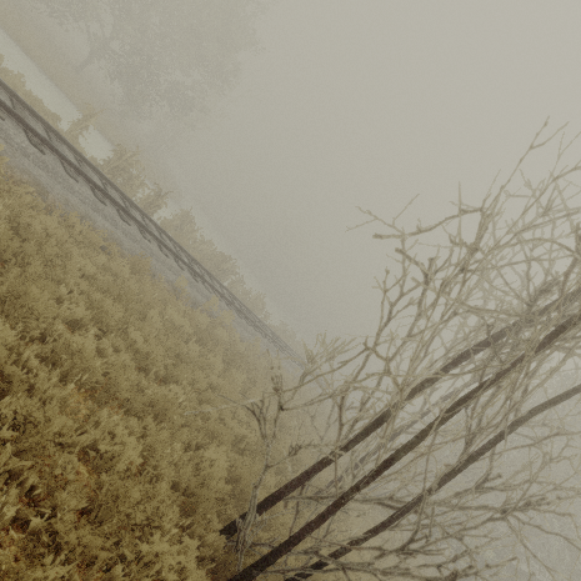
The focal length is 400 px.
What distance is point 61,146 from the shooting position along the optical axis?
11.2 metres

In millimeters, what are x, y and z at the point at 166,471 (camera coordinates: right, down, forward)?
(-1793, 2635, 5485)

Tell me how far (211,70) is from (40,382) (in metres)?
31.6

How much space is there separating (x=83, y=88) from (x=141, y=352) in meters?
27.8

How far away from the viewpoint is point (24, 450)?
12.7 feet

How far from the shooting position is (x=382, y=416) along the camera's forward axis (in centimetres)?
562

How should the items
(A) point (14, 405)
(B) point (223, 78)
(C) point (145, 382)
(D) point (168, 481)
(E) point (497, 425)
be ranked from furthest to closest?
(B) point (223, 78), (C) point (145, 382), (D) point (168, 481), (E) point (497, 425), (A) point (14, 405)

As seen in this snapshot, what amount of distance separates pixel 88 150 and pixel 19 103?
929 centimetres

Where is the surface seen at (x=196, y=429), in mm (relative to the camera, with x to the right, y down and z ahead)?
(-1871, 2785, 7648)

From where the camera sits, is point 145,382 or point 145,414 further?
point 145,382

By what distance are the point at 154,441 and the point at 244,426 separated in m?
3.54

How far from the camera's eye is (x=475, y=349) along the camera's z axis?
554 cm

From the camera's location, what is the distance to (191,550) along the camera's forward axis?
4788 millimetres

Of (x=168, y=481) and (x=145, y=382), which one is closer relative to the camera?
(x=168, y=481)

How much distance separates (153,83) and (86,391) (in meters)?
27.8

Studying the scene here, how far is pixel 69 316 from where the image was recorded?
6599 mm

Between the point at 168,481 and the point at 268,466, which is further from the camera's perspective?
the point at 168,481

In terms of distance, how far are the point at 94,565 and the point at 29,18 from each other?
108 ft

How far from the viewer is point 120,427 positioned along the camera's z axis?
491cm

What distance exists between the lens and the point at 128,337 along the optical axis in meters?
7.77

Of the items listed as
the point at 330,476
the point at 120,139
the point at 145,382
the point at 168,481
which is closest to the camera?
the point at 168,481

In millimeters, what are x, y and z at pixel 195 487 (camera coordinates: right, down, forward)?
(-1521, 3170, 6046)
